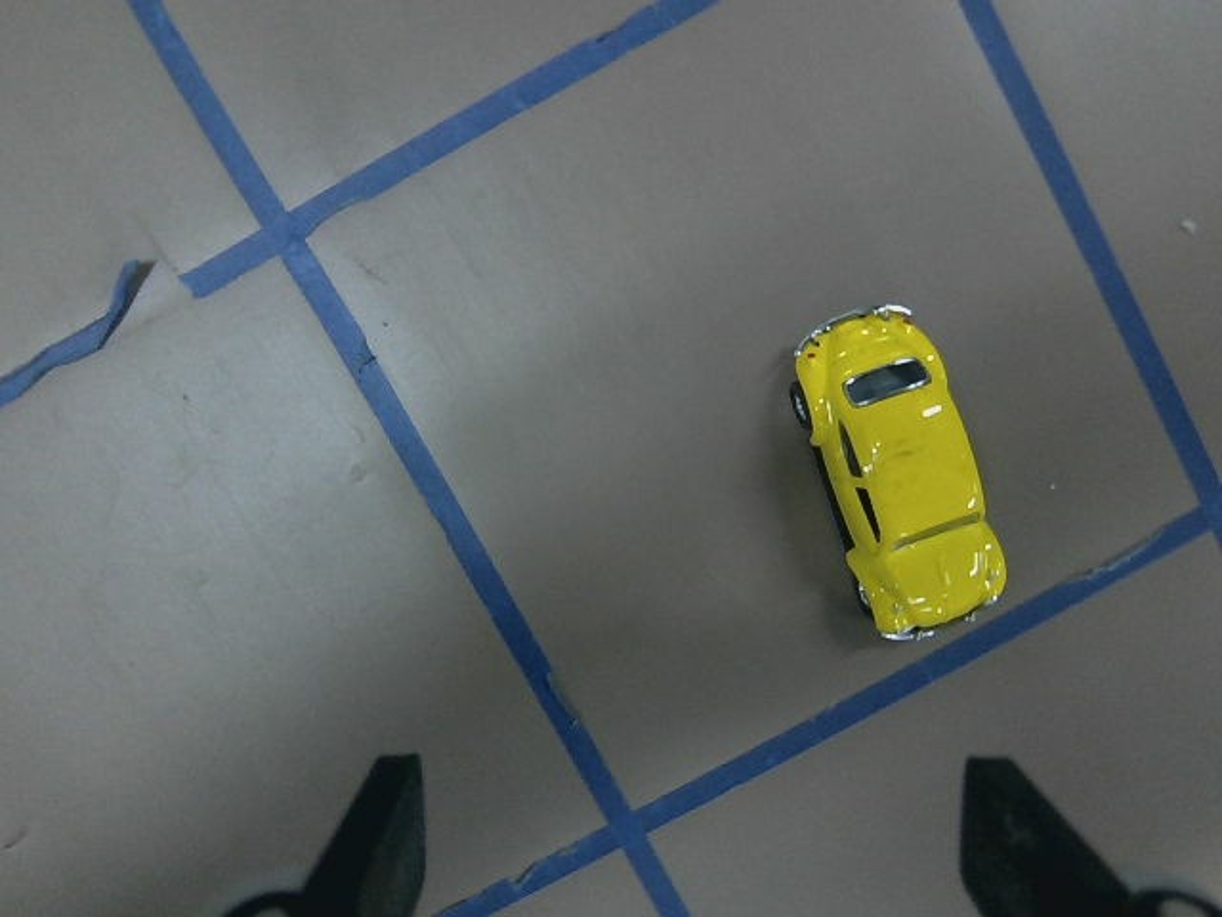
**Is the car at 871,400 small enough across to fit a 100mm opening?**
yes

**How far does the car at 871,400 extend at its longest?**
approximately 102mm

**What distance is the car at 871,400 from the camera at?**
approximately 273mm

